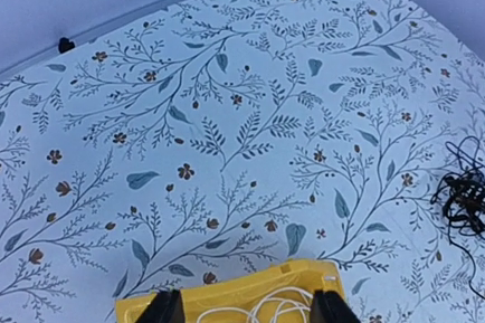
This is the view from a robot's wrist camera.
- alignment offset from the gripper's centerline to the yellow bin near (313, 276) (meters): right: 0.052; down: 0.148
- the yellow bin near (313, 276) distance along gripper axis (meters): 0.135
